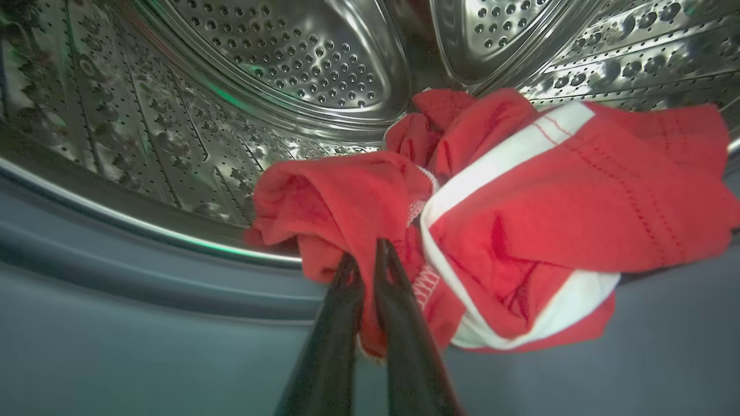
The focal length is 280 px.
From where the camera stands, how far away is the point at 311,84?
1.085 feet

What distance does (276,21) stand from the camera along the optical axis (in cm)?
29.1

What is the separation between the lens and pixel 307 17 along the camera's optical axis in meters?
0.290

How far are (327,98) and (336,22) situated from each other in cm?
8.0

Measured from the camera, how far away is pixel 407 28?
0.975 feet

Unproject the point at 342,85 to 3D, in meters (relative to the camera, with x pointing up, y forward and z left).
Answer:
(0.165, 0.335, 0.033)

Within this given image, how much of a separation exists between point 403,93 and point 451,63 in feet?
0.206

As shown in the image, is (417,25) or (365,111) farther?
(365,111)

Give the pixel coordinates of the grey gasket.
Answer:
[145, 277]

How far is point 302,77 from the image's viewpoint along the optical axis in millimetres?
325

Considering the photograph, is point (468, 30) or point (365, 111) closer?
point (468, 30)

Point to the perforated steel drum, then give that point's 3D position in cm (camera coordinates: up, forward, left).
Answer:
(277,64), at (18.0, 31.5, 10.4)

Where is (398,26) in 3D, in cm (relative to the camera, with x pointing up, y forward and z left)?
(21.1, 29.7, -3.1)

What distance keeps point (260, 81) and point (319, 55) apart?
0.250 feet

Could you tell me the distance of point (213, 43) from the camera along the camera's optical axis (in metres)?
0.299

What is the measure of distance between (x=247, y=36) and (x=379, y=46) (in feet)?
0.472

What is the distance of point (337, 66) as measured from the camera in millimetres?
322

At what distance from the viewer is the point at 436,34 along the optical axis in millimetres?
297
